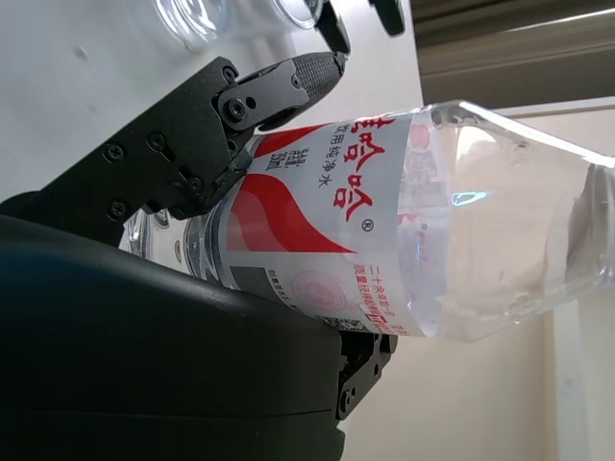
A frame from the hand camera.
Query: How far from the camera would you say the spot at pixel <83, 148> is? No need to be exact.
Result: 0.19 m.
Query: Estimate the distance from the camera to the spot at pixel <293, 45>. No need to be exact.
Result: 0.34 m.
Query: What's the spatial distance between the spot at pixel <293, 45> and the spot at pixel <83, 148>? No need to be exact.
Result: 0.22 m.
